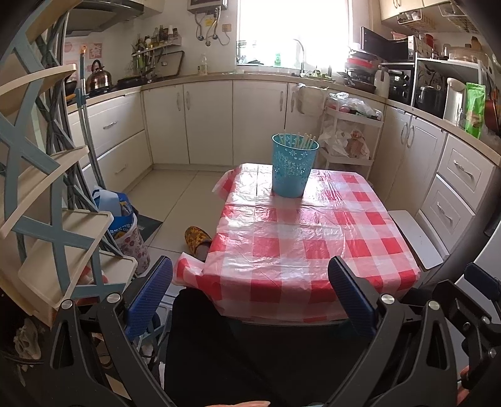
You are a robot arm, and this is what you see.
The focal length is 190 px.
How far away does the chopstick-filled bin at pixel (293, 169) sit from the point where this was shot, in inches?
19.4 in

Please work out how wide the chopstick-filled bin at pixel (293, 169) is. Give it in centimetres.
11.3 cm

